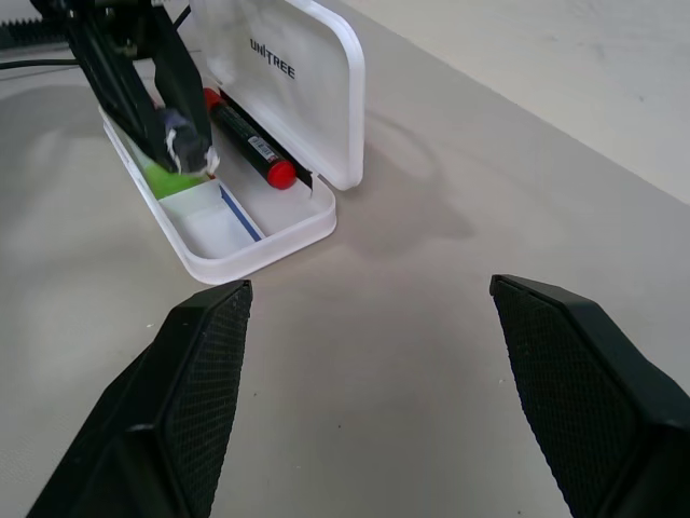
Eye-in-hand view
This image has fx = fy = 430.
Q1. what's the real distance the spot at pixel [620, 474] to the spot at pixel [86, 326]
A1. 21.6 centimeters

Q2. what's the real distance the spot at pixel [19, 154] to the spot at pixel [605, 345]
A2. 36.5 centimeters

Q3. what's the real distance the spot at pixel [90, 309] to the spot at pixel [556, 369]
A3. 21.1 centimeters

Q4. Checking: how far is the spot at pixel [86, 326] from my camera right now?
A4. 20.3 centimeters

